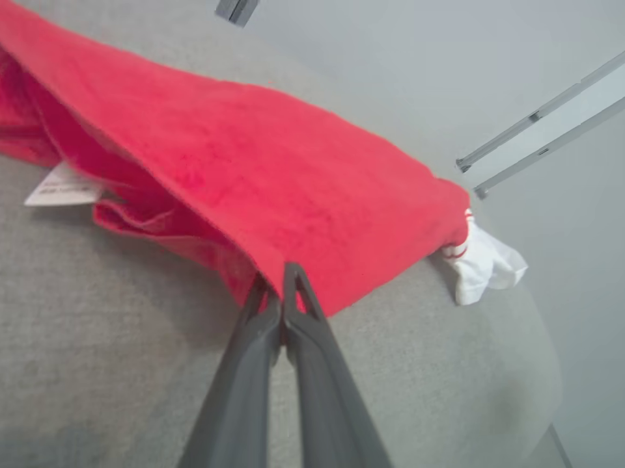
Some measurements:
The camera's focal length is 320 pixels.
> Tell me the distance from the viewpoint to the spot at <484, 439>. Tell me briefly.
I'd estimate 25.5 cm.
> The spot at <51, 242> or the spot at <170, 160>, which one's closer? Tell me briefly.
That would be the spot at <51, 242>.
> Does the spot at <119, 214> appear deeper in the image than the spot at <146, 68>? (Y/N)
N
